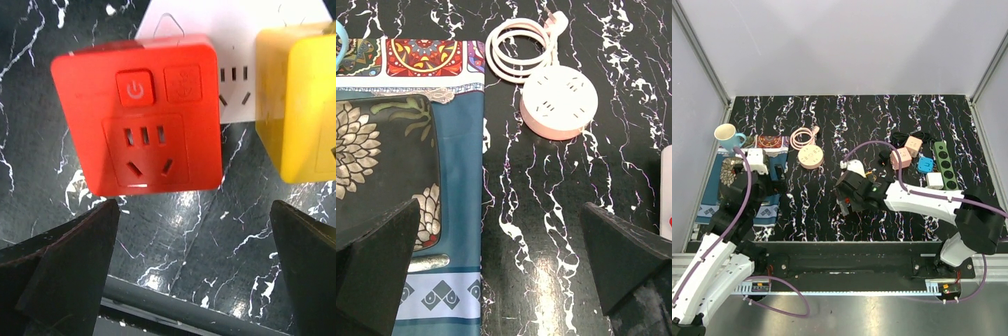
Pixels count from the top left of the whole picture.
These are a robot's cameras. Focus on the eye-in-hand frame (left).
<question>How far ahead of the fingertips, in the direction they point, is the white power strip near (237, 21)?</question>
<answer>Approximately 6.9 cm.</answer>
<question>You're trying to reach the white power strip near (237, 21). Move left or right?</question>
<answer>Right.</answer>
<question>Determine the left-right offset of the red plug adapter near (139, 116) from the fingertips.</question>
<answer>Left by 2.1 cm.</answer>
<question>Would you say the yellow adapter near (334, 98) is left or right of the gripper?</question>
<answer>Right.</answer>
